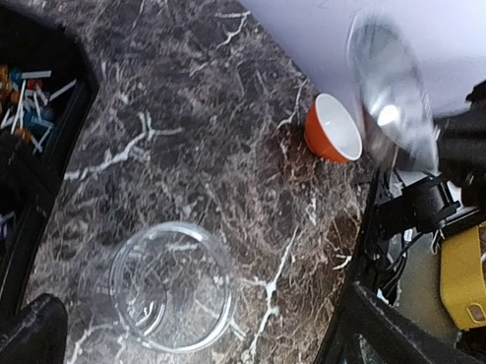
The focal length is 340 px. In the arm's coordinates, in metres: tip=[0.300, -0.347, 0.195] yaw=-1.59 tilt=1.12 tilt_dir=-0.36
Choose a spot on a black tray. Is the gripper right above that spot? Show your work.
Black tray: pixel (30, 44)
Going straight down, the gripper lands at: (65, 319)
Gap right in the image ≈ -0.084 m
Gap up in the image ≈ 0.208 m
Image right, in the arm's axes = (cos(yaw), sin(yaw)) = (cos(-1.59), sin(-1.59)) = (-0.019, -1.000)
Image up, in the arm's axes = (-sin(yaw), cos(yaw)) = (1.000, -0.019)
Move = gap right × image right + gap up × image up = -0.084 × (-0.019, -1.000) + 0.208 × (1.000, -0.019) = (0.210, 0.080) m
New position = tip + move = (0.300, -0.347) + (0.210, 0.080) = (0.510, -0.267) m
Distance to move = √(0.210² + 0.080²) = 0.225 m
Lined up (within 0.02 m)? 0.225 ≥ 0.02, so no
